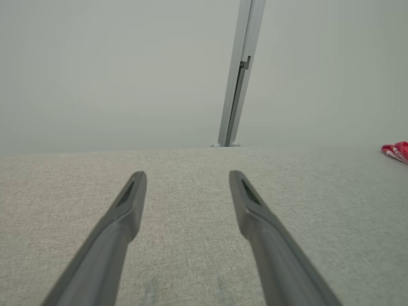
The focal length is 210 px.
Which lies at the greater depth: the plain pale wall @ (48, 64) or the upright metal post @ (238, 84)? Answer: the upright metal post
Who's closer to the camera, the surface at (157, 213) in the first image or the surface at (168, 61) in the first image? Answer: the surface at (157, 213) in the first image
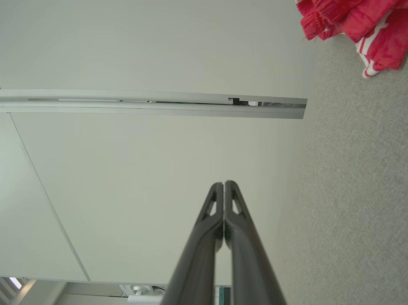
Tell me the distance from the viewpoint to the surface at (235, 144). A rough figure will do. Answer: 29 inches
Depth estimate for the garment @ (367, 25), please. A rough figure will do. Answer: 6 inches
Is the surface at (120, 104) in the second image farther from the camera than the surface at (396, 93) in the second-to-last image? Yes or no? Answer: no
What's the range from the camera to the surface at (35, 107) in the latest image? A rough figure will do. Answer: 27 inches
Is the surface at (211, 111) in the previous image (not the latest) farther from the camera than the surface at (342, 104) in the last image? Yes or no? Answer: yes
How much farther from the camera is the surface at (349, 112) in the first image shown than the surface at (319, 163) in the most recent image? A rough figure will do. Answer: 20 inches
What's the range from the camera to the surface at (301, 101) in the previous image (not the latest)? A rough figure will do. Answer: 28 inches
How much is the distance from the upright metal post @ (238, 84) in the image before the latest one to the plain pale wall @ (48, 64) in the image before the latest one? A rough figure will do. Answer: 19 inches
